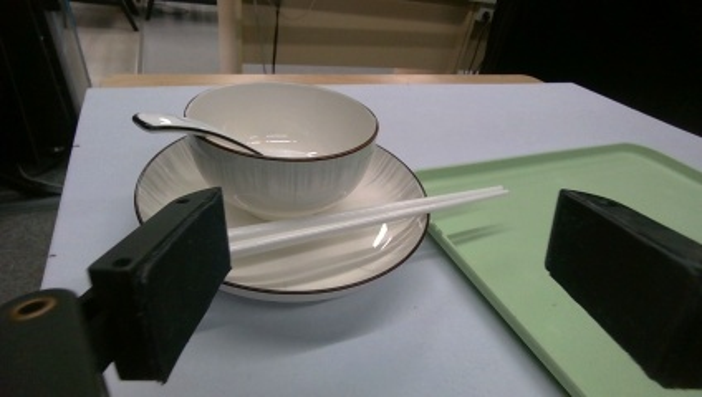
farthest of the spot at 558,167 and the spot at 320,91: The spot at 558,167
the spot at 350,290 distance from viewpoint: 176 millimetres
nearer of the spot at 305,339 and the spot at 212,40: The spot at 305,339
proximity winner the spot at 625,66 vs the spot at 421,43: The spot at 625,66
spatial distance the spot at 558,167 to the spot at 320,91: 277 millimetres
